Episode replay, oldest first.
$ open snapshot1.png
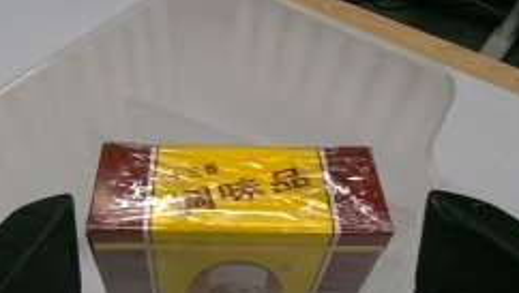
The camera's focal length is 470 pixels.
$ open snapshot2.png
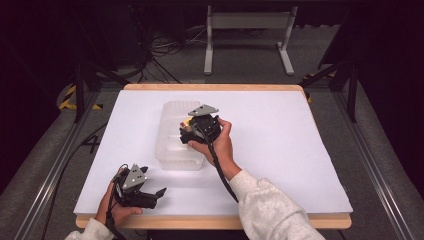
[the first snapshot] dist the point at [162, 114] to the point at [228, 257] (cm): 12.0
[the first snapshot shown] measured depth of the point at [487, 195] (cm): 27.2
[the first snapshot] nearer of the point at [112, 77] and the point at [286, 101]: point at [112, 77]
